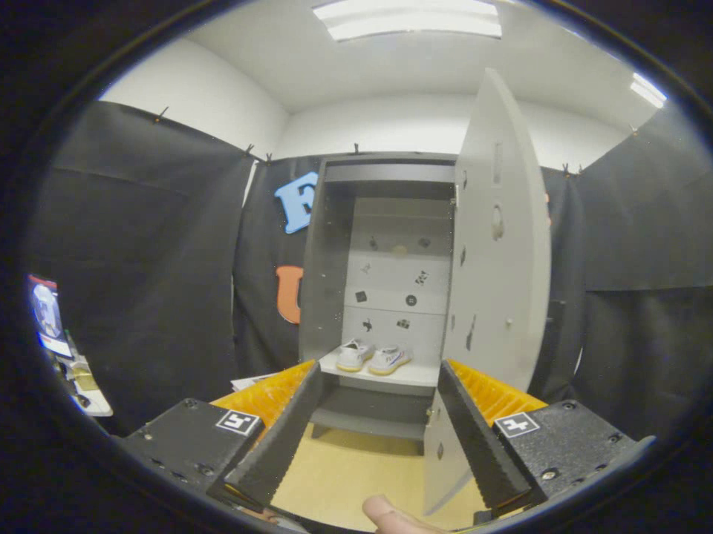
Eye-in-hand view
Operator: Find the depth of the tall grey shoe cabinet near (x=331, y=252). [inches] Roughly is fine.
Robot: 28 in
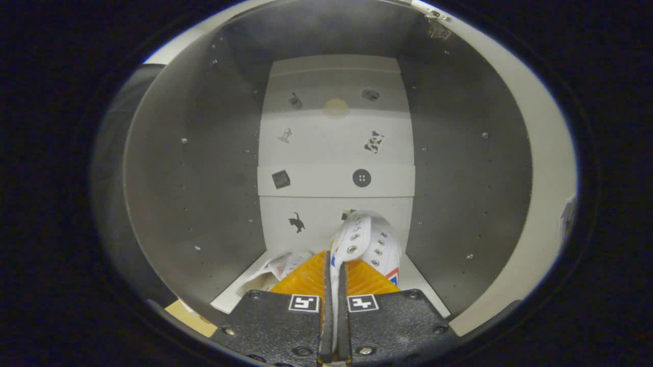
Operator: Find the depth of the white back wall near (x=336, y=148). [inches] Roughly is fine.
Robot: 13 in
